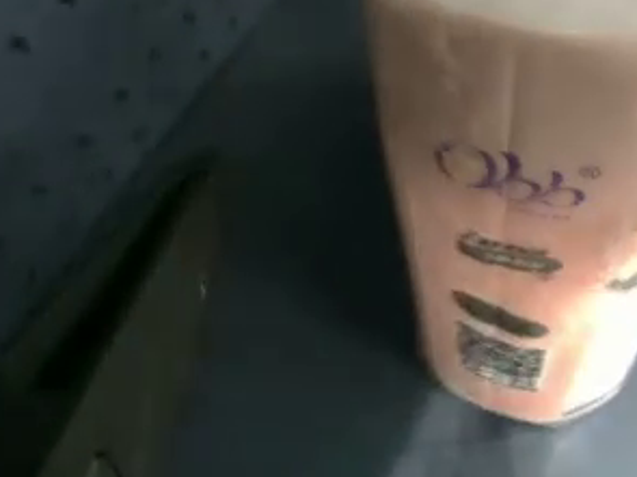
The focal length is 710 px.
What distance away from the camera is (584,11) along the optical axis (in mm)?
91

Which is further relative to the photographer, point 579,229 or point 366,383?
point 366,383

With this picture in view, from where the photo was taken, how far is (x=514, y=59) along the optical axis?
0.323ft

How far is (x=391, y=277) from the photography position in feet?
0.946

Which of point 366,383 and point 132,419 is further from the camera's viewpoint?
point 366,383

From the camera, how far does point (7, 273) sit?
0.288m

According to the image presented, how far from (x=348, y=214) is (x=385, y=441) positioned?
0.324 feet

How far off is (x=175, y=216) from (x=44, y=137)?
19.6 centimetres

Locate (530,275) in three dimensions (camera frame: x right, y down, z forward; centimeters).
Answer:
(4.5, 0.8, 14.5)

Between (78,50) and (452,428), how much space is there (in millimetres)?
199

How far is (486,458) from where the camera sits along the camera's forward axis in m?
0.241

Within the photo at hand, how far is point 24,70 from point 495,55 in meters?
0.217

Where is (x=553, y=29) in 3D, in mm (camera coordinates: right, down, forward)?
(32, -29, 92)

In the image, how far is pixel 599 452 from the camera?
0.234 metres

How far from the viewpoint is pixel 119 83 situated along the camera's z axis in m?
0.311

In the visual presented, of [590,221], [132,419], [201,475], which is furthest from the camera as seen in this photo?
[201,475]

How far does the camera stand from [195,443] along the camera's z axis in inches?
10.49

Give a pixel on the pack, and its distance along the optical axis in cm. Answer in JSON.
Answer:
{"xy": [584, 130], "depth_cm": 10.5}
